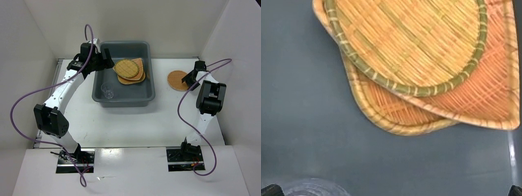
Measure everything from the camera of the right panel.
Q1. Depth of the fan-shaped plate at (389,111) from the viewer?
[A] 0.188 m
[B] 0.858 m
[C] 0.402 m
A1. C

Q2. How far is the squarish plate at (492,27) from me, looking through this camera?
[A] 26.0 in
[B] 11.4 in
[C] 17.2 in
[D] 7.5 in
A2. C

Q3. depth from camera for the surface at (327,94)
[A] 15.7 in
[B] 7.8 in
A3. A

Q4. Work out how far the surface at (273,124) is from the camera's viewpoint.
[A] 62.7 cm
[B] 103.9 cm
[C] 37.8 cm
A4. C

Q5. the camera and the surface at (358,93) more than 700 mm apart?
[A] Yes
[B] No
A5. B

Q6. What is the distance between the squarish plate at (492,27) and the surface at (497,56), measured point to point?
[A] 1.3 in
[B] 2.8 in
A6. A

